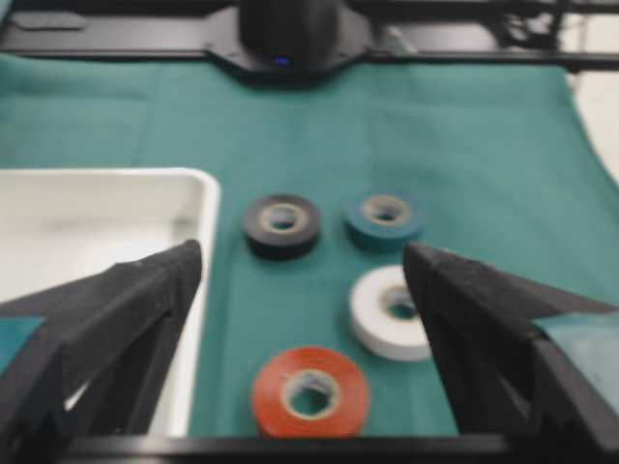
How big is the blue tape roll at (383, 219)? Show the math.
Actual span ≈ 6.7 cm
Edges: (346, 221), (425, 221)
Apparent span = 425 - 346 = 79 px
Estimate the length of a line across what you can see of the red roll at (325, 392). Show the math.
Actual span ≈ 7.5 cm
Edges: (252, 392), (368, 392)
Apparent span = 368 - 252 = 116 px
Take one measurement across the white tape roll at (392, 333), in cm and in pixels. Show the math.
Actual span ≈ 7.2 cm
Edges: (369, 272), (398, 360)
Apparent span = √((398 - 369)² + (360 - 272)²) = 93 px
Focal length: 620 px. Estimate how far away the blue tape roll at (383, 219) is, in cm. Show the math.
Depth = focal length × actual span / apparent span = 620 × 6.7 / 79 = 52.6 cm
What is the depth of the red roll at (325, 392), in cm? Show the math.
Depth = focal length × actual span / apparent span = 620 × 7.5 / 116 = 40.1 cm
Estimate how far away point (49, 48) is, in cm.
76.2
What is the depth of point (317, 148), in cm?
62.6
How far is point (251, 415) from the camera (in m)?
0.40
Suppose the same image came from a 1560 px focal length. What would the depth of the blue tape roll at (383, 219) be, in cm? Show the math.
Depth = focal length × actual span / apparent span = 1560 × 6.7 / 79 = 132.3 cm
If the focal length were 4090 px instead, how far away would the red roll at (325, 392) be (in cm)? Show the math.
Depth = focal length × actual span / apparent span = 4090 × 7.5 / 116 = 264.4 cm
